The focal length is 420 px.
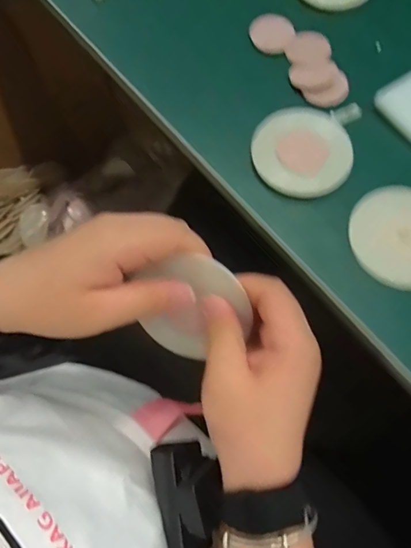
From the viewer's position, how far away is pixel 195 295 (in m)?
0.271

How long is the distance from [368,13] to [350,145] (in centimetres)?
17.0

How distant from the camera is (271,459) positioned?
236mm

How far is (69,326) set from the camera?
0.862ft

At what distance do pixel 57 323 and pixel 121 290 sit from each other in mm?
46

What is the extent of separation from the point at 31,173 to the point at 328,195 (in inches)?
30.83

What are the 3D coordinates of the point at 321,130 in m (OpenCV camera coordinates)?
(0.104, -0.129, 0.375)

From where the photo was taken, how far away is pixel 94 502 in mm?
246

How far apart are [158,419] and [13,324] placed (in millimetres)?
158

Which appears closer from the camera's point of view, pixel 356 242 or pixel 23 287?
pixel 23 287

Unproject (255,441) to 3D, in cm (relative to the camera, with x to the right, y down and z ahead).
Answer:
(2.8, 9.5, 23.8)

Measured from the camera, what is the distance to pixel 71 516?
0.225m

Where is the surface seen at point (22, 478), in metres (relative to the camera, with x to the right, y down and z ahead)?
(-0.097, 0.108, 0.222)

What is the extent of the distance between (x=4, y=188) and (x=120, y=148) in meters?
0.300

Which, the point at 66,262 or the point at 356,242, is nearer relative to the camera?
the point at 66,262

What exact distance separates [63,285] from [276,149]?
0.221m

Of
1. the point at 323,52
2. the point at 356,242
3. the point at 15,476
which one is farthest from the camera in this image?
the point at 323,52

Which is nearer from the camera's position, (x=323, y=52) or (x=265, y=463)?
(x=265, y=463)

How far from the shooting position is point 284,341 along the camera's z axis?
0.253m

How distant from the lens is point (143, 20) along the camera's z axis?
1.429ft

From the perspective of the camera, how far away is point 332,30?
422mm

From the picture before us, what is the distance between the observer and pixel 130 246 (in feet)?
0.824

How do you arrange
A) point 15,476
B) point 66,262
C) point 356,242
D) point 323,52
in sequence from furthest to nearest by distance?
1. point 323,52
2. point 356,242
3. point 66,262
4. point 15,476
